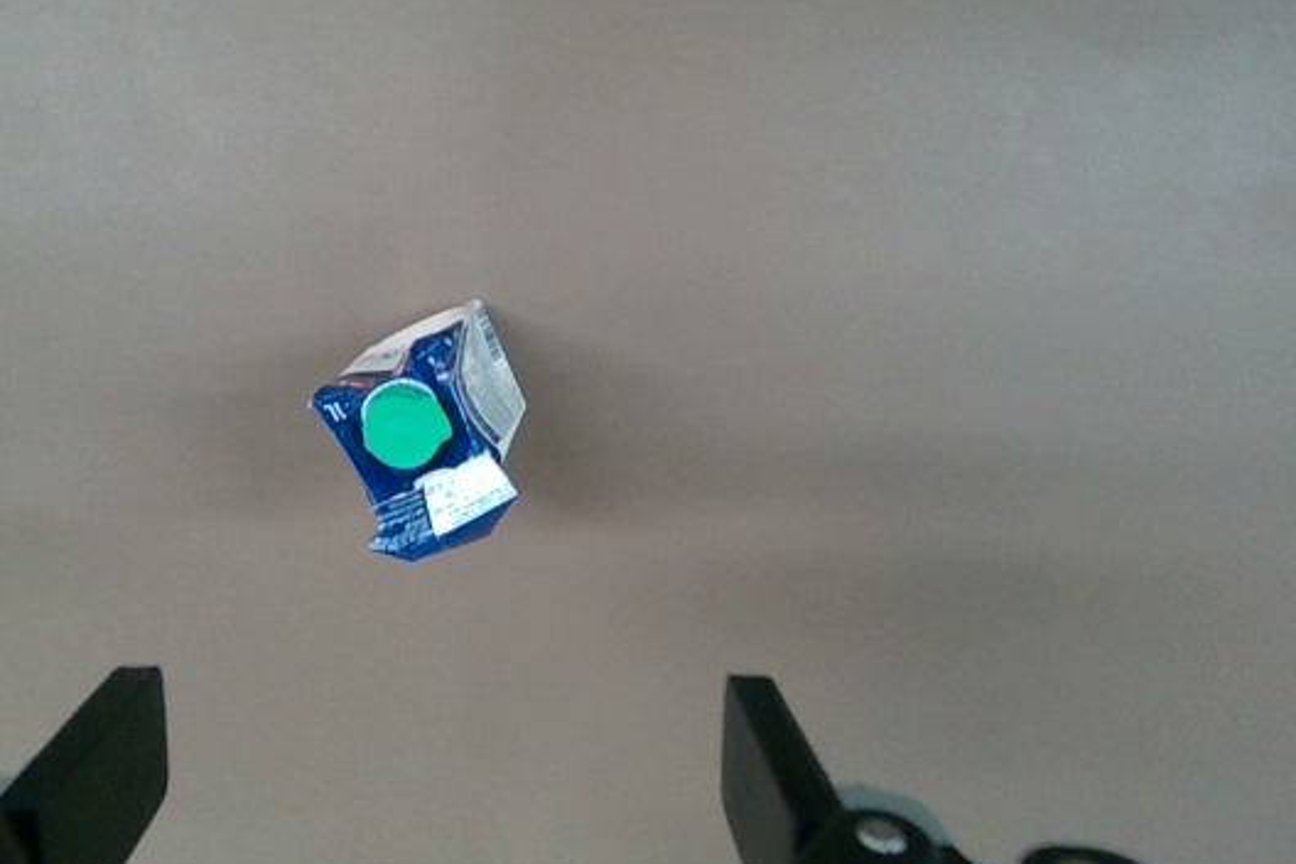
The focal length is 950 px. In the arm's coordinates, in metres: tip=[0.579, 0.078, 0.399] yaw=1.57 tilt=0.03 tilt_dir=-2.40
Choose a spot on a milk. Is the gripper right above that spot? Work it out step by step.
Milk: pixel (420, 428)
Where the gripper would land: (505, 405)
Offset right in the image ≈ -0.032 m
Offset up in the image ≈ 0.007 m (measured parallel to the ground, though from here the point appears below the landing spot)
Image right, in the arm's axes = (cos(yaw), sin(yaw)) = (cos(1.57), sin(1.57)) = (0.001, 1.000)
Image up, in the arm's axes = (-sin(yaw), cos(yaw)) = (-1.000, 0.001)
Move = offset right × image right + offset up × image up = -0.032 × (0.001, 1.000) + 0.007 × (-1.000, 0.001) = (-0.007, -0.032) m
Goal = tip + move = (0.579, 0.078) + (-0.007, -0.032) = (0.572, 0.046) m
Distance to move = √((-0.007)² + (-0.032)²) = 0.033 m
Lined up (within 0.02 m)? 0.033 ≥ 0.02, so no
